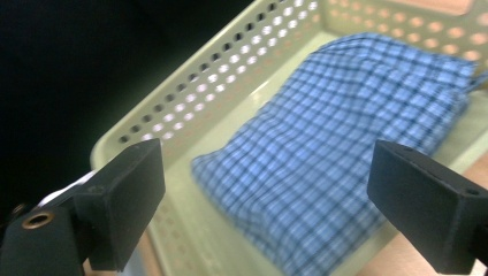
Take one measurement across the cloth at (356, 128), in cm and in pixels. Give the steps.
Physical span ≈ 19.8 cm
Edge pixels: (244, 232), (438, 54)
Apparent span = √((438 − 244)² + (232 − 54)²) = 263 px
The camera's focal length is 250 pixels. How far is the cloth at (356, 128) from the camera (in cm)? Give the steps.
Distance from the camera = focal length × physical span / apparent span = 250 × 19.8 / 263 = 18.8 cm
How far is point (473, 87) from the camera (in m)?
0.18
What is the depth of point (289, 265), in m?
0.16
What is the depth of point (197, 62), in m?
0.24
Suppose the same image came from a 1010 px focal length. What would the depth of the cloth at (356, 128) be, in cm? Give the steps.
Distance from the camera = focal length × physical span / apparent span = 1010 × 19.8 / 263 = 76.0 cm
